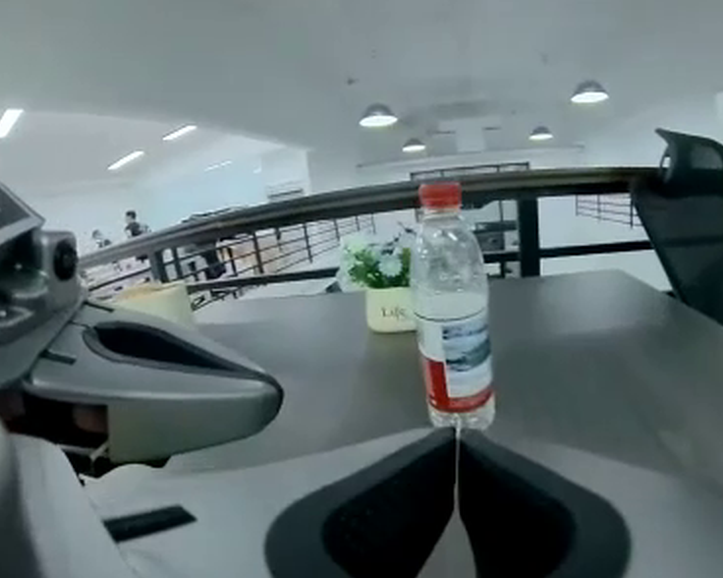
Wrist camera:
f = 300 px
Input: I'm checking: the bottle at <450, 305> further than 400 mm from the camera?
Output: no
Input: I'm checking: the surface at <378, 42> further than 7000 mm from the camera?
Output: no
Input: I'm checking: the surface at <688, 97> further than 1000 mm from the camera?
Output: yes
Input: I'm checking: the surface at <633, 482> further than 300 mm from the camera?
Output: no
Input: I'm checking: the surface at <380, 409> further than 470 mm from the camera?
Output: no
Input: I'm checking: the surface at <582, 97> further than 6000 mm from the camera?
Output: no
